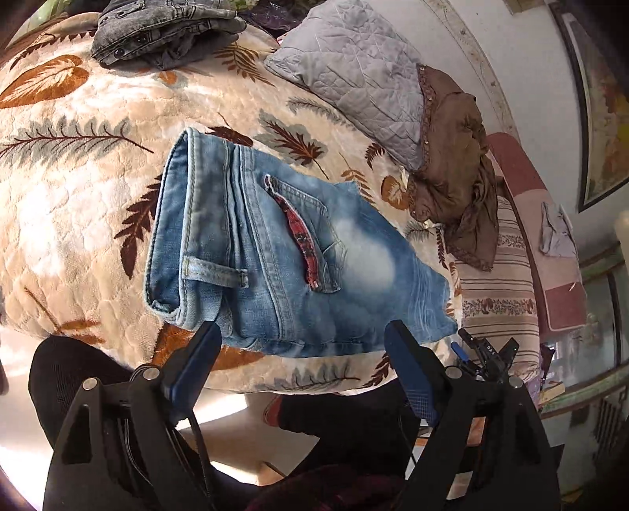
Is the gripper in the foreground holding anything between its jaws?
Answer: No, its jaws are open and empty
how far is it the grey quilted pillow at x=354, y=74 to the point at x=499, y=283
Round it. Say it as you would aloud.
Answer: Seventy-six centimetres
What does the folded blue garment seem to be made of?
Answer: Denim
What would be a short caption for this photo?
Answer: Folded blue jeans on a leaf-patterned bedspread
How much more distant from the viewpoint is the point at x=499, y=283 than the brown garment at x=451, y=173? Round it. Say it as you would aloud.
Answer: Eight centimetres
